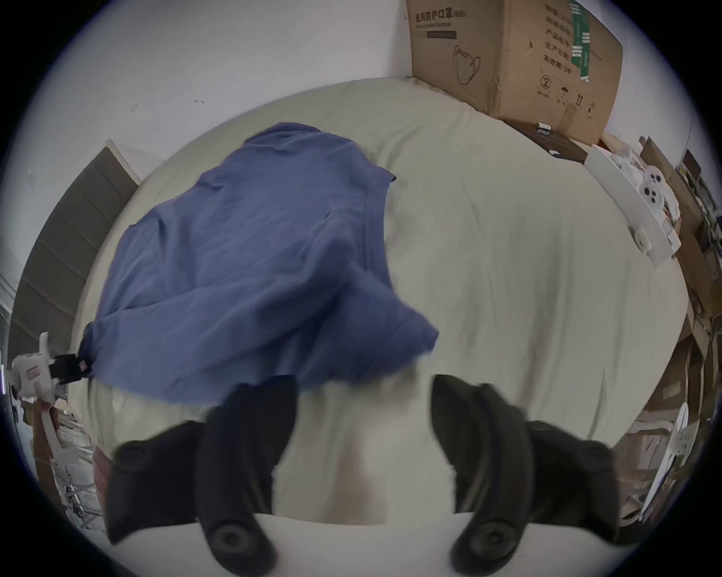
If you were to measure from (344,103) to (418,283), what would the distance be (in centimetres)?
53.0

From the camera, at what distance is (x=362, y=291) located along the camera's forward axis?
0.619 feet

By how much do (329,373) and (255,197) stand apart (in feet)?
0.75

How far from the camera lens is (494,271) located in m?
0.16

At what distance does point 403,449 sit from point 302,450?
6.7cm

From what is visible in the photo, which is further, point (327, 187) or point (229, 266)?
point (327, 187)

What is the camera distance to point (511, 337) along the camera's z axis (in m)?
0.13

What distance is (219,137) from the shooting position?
0.48 meters

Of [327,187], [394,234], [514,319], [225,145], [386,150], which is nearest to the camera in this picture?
[514,319]

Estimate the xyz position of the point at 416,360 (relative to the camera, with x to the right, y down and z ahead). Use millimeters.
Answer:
(40, 52, 147)

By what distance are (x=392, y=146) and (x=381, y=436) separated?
1.092ft

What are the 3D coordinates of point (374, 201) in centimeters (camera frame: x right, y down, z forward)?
(1.3, -8.5, 19.6)

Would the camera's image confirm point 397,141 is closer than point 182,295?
No

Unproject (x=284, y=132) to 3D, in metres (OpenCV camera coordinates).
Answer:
(-0.126, -0.258, 0.276)

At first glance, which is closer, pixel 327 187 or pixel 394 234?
pixel 394 234

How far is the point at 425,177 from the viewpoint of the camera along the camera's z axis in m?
0.22

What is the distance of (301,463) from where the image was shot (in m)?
0.11

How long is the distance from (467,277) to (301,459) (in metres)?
0.18

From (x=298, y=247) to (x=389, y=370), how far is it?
155mm

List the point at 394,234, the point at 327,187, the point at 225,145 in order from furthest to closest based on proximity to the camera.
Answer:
the point at 225,145
the point at 327,187
the point at 394,234

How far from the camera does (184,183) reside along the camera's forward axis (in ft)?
1.14

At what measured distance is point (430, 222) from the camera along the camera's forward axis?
18.8 cm

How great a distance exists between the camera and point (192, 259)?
20.8 centimetres
